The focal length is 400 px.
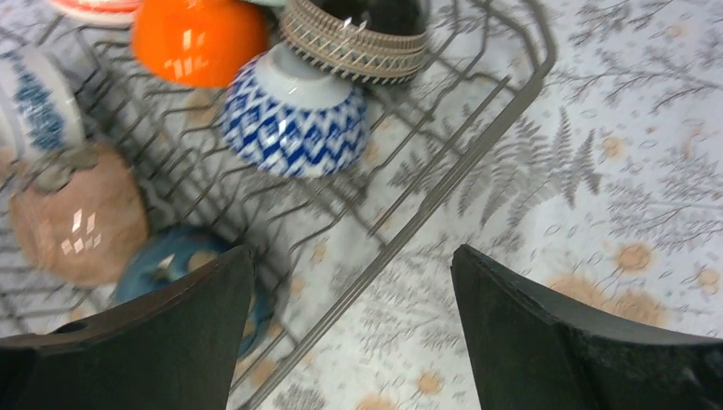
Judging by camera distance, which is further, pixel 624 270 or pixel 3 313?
pixel 3 313

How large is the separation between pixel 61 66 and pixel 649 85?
580mm

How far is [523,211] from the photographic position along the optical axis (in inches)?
12.15

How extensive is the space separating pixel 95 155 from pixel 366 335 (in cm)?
25.6

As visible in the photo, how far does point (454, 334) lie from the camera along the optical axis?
31.0 cm

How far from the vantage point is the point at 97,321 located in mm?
78

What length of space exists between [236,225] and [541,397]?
32.6 cm

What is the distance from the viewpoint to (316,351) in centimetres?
33.5

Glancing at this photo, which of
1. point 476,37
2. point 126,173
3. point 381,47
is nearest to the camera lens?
point 381,47

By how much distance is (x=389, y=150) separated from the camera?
0.341 meters

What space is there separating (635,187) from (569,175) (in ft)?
0.148

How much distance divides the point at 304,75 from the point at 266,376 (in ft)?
0.818

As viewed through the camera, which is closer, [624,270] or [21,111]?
[624,270]

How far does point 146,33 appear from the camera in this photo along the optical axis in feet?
0.997

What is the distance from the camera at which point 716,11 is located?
0.293 metres

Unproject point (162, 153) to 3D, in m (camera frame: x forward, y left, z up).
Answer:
(0.398, 0.200, 0.052)

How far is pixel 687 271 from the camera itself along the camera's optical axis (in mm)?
277

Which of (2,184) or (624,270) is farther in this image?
(2,184)

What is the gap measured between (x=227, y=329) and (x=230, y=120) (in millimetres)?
194

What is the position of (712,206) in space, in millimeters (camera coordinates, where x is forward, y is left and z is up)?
(279, -241, -1)

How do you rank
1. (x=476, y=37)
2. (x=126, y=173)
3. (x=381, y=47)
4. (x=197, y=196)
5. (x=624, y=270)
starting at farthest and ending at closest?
1. (x=197, y=196)
2. (x=476, y=37)
3. (x=126, y=173)
4. (x=624, y=270)
5. (x=381, y=47)

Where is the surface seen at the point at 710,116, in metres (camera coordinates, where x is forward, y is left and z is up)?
(0.285, -0.246, 0.063)

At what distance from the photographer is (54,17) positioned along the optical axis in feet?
1.518
